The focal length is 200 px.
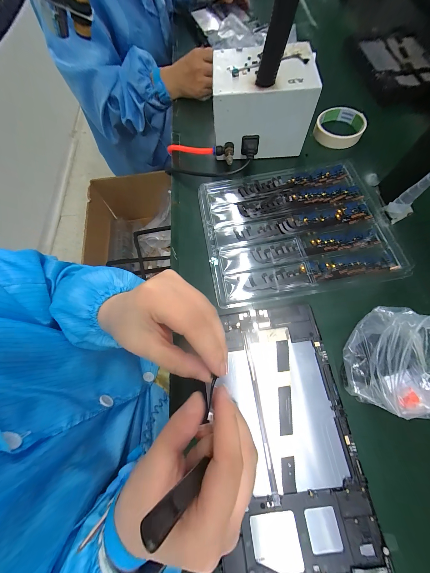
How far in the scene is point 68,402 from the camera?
0.225 meters

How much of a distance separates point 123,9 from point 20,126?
594mm

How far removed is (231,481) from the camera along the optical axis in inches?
4.26

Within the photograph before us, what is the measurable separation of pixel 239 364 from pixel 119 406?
0.613 ft

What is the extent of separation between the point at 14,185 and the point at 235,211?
114.0 centimetres

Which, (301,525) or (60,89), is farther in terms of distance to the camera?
(60,89)

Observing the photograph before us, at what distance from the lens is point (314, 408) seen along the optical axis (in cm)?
22.1

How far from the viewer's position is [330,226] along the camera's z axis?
315mm

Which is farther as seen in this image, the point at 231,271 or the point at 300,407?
the point at 231,271

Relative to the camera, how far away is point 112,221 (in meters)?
0.757

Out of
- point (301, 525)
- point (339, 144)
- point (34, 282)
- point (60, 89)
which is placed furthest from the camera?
point (60, 89)

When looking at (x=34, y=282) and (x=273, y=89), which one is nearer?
(x=34, y=282)

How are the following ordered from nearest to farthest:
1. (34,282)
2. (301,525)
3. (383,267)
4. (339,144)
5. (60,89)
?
1. (301,525)
2. (34,282)
3. (383,267)
4. (339,144)
5. (60,89)

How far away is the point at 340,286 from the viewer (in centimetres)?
28.5

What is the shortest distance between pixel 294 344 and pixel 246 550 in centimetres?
19.4

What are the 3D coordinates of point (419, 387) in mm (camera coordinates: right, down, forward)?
(218, 107, 214)

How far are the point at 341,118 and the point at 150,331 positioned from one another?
21.37 inches

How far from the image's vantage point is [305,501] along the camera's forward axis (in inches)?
7.63

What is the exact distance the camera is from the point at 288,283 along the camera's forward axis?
29.2 centimetres

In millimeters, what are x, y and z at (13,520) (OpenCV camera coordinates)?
(-161, 186, 160)

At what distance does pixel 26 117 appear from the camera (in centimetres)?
68.7

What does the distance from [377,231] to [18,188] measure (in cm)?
134.3

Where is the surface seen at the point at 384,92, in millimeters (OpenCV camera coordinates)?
(364, -418, 432)
